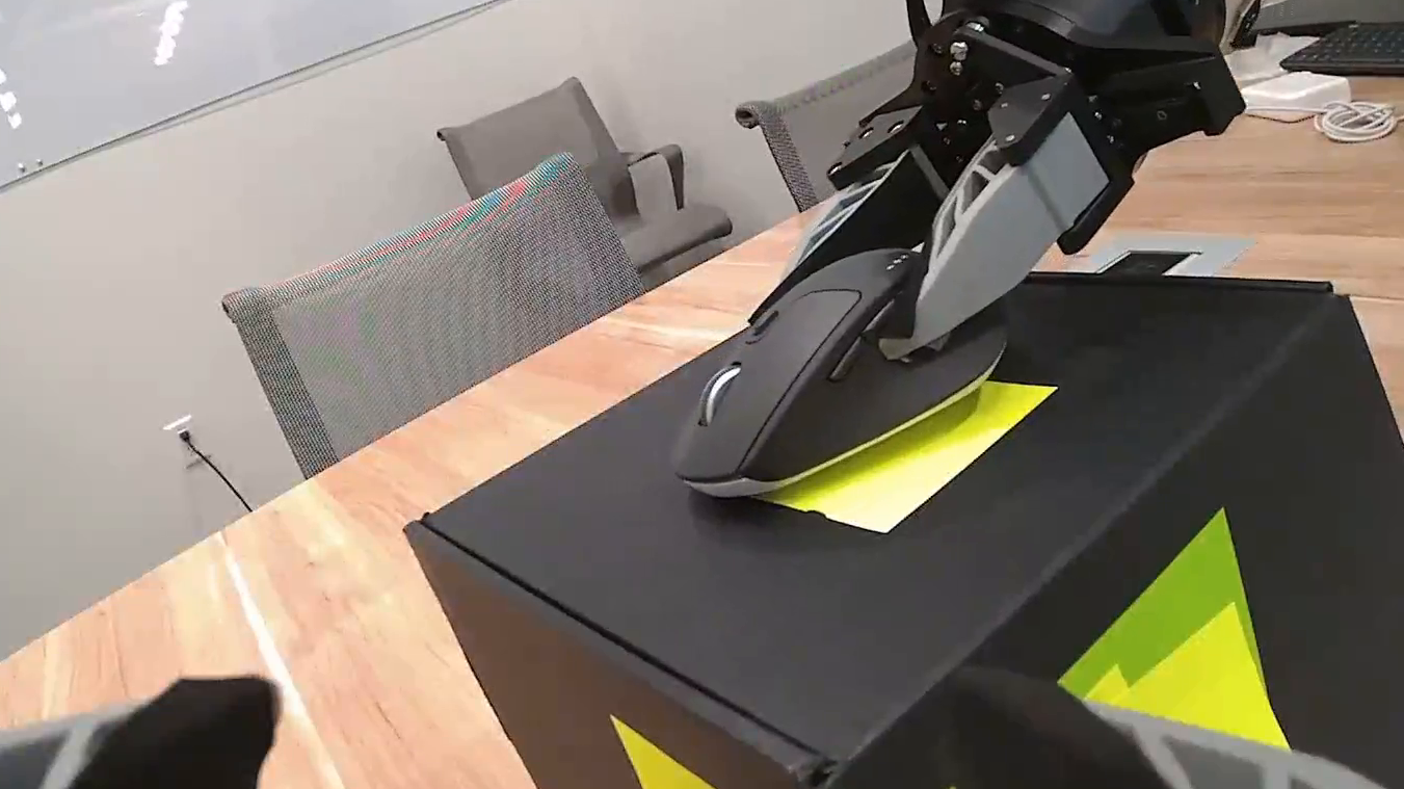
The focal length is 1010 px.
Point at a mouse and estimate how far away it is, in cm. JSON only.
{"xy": [804, 390], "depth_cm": 26.6}
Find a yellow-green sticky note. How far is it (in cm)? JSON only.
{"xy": [869, 490], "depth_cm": 26.4}
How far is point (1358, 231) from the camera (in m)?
0.646
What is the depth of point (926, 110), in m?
0.334
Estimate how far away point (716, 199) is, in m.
2.660
